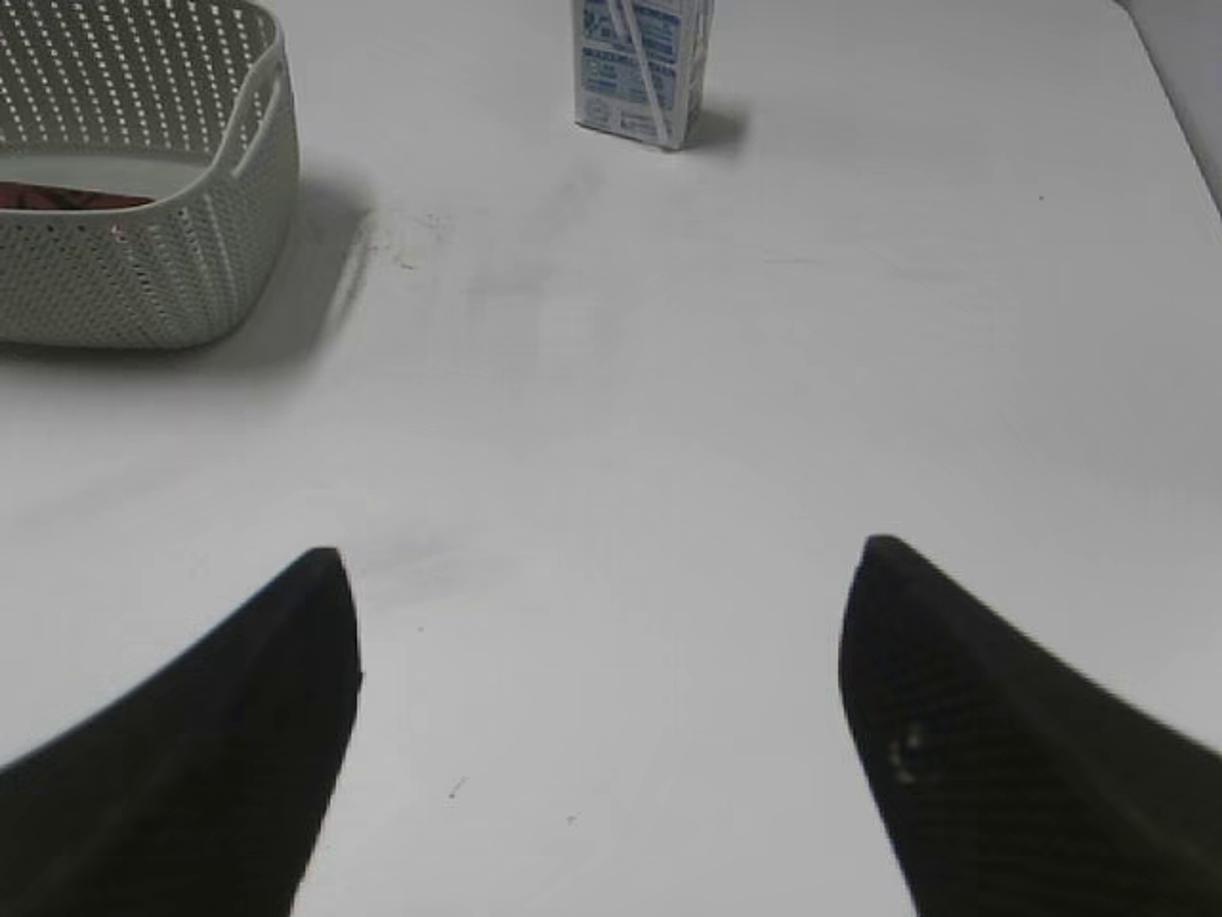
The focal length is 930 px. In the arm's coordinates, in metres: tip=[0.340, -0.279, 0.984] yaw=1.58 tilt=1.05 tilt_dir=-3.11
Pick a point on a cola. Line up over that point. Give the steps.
Cola: at (67, 195)
Where the gripper would land: (619, 902)
Gap right in the image: about -0.232 m
Gap up in the image: about 0.270 m
Image right, in the arm's axes = (cos(yaw), sin(yaw)) = (cos(1.58), sin(1.58)) = (-0.009, 1.000)
Image up, in the arm's axes = (-sin(yaw), cos(yaw)) = (-1.000, -0.009)
Move = gap right * image right + gap up * image up = -0.232 * (-0.009, 1.000) + 0.270 * (-1.000, -0.009) = (-0.268, -0.234) m
Target = tip + move = (0.340, -0.279) + (-0.268, -0.234) = (0.072, -0.513) m
Distance to move = sqrt((-0.268)^2 + (-0.234)^2) = 0.356 m
Lined up before the move (within 0.02 m)? 0.356 >= 0.02, so no
